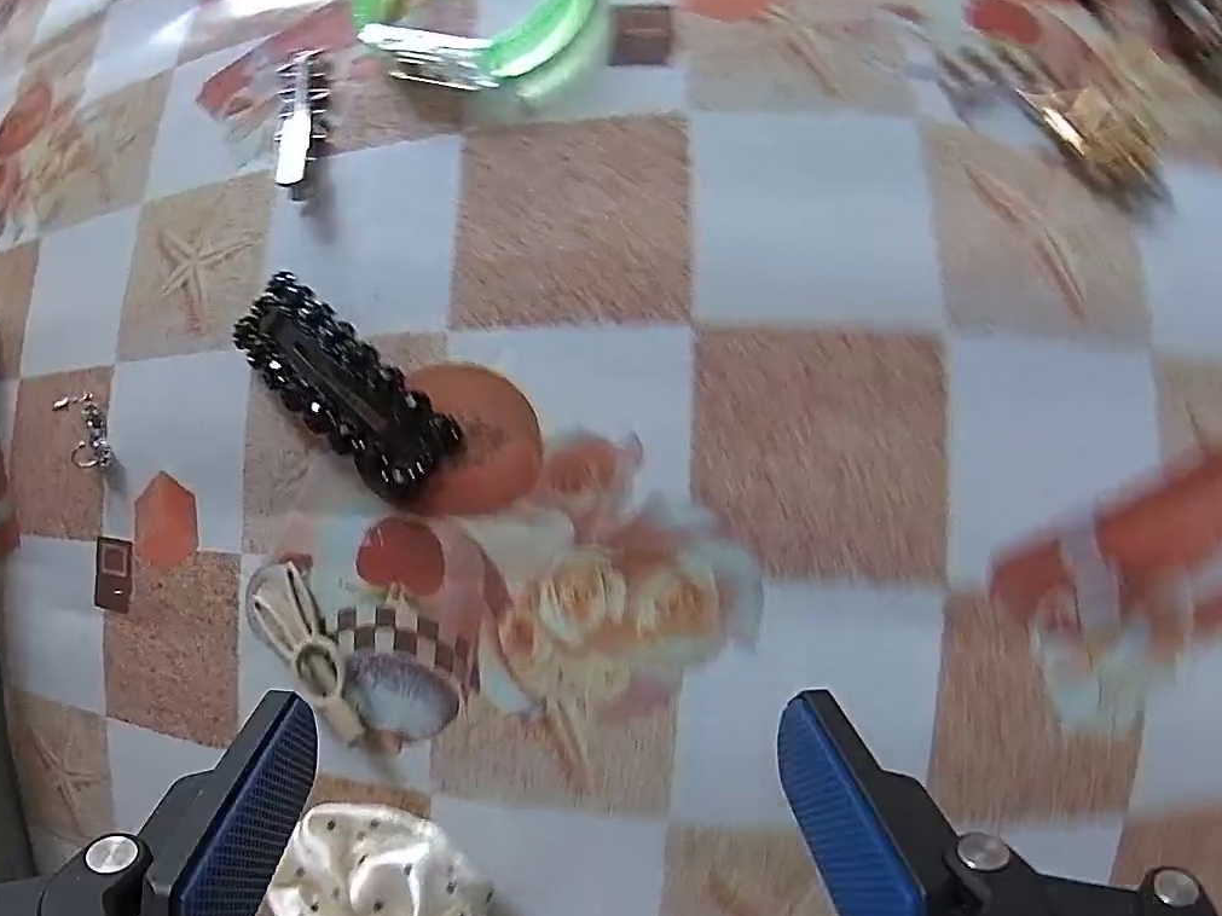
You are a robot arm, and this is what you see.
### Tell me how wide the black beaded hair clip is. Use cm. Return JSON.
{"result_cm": 2.9}

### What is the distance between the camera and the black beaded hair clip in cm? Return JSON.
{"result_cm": 20.3}

